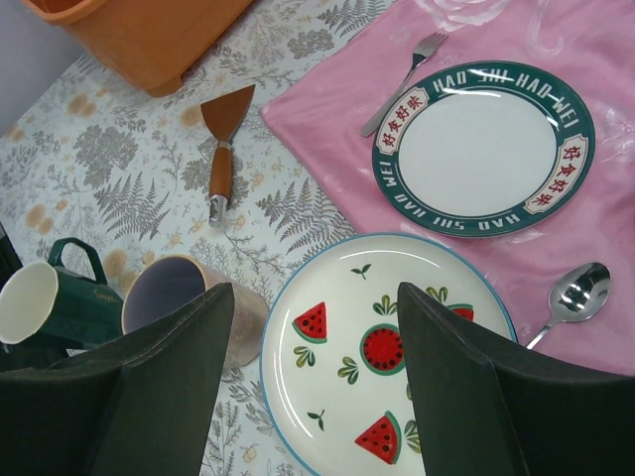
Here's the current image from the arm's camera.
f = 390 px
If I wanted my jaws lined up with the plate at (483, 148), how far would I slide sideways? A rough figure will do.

Approximately 17 cm right.

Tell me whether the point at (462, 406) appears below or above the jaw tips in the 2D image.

In the 2D image, the point at (462, 406) is below the jaw tips.

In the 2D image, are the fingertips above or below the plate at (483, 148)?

In the 2D image, the fingertips are below the plate at (483, 148).

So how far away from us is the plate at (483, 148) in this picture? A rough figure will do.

The camera is 39 cm from the plate at (483, 148).

